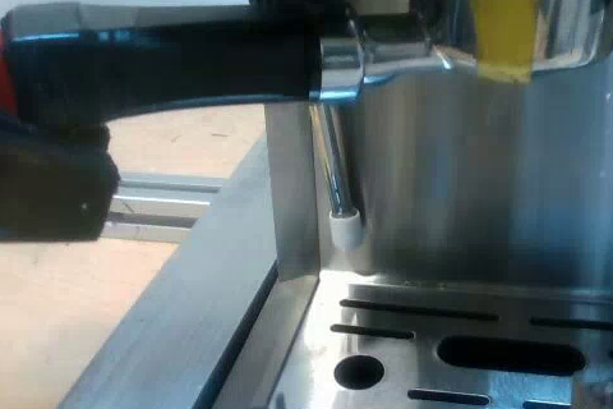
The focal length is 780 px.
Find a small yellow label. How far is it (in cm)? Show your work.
Pixel: (503, 5)
Endpoints: (476, 29), (535, 33)
Size in the image = √((535 − 476)² + (33 − 29)²) = 59 px
True size ≈ 1.6 cm
Depth = focal length × true size / size in the image = 780 × 1.6 / 59 = 21.2 cm
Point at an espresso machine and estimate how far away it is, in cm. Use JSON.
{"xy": [540, 178], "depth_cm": 29.7}
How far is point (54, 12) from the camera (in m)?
0.188
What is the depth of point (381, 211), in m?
0.312
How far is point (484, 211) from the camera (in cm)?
30.6
